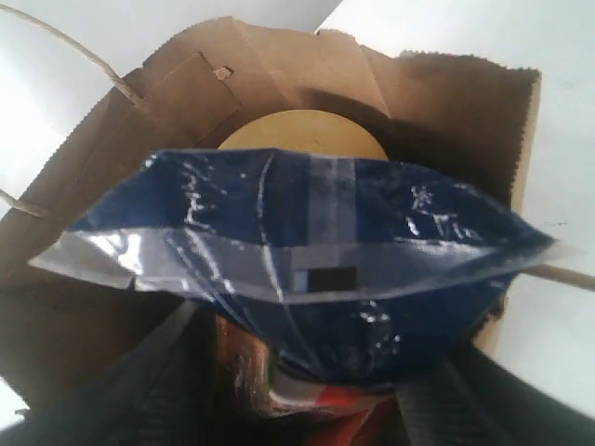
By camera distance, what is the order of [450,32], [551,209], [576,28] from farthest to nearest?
[450,32], [576,28], [551,209]

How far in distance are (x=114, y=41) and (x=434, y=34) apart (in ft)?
1.233

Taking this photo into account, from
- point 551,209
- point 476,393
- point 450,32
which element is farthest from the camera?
point 450,32

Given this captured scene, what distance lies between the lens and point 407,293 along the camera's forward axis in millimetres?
78

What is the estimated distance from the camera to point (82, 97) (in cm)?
49.7

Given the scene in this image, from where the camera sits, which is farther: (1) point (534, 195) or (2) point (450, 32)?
(2) point (450, 32)

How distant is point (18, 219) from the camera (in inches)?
7.86

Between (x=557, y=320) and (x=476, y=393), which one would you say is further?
(x=557, y=320)

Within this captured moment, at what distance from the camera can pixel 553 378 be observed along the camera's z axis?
345 mm

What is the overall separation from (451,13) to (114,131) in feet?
1.646

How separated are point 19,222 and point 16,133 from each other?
1.085 feet

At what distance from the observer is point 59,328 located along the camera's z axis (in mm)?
202

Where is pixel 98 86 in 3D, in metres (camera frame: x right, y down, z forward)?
(-0.216, -0.125, 0.501)

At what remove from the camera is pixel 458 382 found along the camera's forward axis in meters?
0.076

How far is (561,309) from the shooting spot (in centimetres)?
36.7

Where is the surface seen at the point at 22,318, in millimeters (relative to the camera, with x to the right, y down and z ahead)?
(-114, 48, 193)

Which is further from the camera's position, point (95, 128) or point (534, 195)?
point (534, 195)

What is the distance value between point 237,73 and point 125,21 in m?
0.331

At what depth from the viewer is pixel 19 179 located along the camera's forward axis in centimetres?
50.1

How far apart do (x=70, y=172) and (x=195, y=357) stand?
0.148m

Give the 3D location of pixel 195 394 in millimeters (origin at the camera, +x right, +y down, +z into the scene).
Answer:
(-21, 40, 96)

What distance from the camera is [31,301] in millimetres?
203
